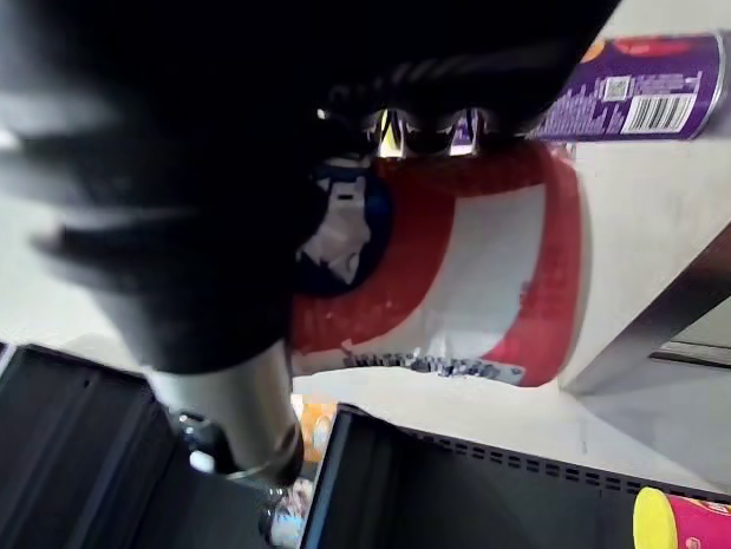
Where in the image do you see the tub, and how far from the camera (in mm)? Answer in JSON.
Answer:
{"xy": [463, 273], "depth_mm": 90}

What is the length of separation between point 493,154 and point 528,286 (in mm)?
36

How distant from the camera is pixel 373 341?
9.3 centimetres

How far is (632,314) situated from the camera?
0.995ft

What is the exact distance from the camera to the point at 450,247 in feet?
0.29

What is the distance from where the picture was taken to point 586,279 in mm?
87

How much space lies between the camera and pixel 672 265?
0.24 meters

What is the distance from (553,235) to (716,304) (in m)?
0.26

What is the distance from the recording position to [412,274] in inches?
3.58

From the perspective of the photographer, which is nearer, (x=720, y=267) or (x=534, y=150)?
(x=534, y=150)

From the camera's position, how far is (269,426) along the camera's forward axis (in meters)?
0.09

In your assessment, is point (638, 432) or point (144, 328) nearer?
point (144, 328)

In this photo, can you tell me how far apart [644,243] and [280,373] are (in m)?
0.30

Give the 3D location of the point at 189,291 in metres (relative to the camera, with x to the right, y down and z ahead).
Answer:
(-0.030, 0.003, 0.060)

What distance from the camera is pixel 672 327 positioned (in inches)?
11.71

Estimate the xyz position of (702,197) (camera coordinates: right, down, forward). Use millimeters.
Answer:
(202, -46, 219)

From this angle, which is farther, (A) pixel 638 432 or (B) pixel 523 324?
(A) pixel 638 432

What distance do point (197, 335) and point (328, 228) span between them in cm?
3.6
